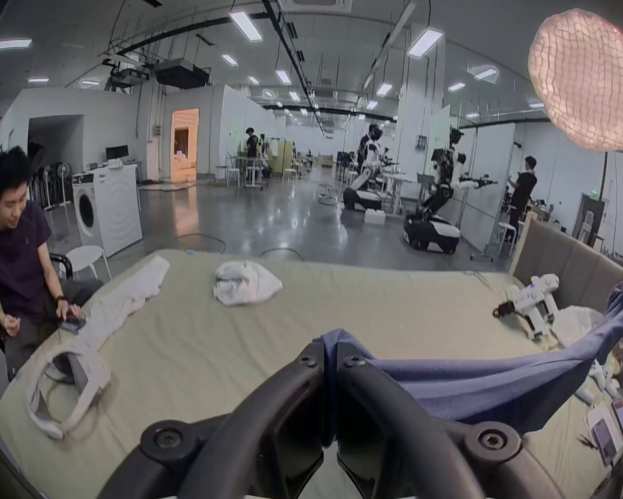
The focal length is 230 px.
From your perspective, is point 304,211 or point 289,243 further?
point 304,211

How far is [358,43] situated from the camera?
4.634 metres

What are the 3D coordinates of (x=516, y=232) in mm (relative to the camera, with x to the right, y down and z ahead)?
(3388, -270, 2770)

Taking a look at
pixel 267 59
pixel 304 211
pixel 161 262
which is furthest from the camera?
pixel 267 59

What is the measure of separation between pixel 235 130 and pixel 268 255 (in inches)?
231.23

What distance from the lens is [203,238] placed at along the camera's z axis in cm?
242.5

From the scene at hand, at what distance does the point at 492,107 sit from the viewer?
5279 mm

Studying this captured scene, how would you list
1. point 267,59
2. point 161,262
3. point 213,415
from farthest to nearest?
point 267,59, point 161,262, point 213,415

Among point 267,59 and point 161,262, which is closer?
point 161,262

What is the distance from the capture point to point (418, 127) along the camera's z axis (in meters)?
4.817

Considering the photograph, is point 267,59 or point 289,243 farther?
point 267,59

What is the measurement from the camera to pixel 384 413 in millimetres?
58

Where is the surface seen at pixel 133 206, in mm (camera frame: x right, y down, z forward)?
(-1909, -437, 1962)

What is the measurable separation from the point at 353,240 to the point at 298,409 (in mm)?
2730

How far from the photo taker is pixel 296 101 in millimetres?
6464

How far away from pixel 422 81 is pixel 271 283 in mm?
6368

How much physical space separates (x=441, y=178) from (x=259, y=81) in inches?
268.86

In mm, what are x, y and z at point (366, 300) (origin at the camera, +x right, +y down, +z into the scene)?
(195, 185, 789)

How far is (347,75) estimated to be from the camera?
6034 millimetres

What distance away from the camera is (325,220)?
11.172 feet

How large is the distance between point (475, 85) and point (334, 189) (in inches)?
235.66

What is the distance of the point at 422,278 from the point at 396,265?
4.078 feet

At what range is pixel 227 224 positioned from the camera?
2.928 meters
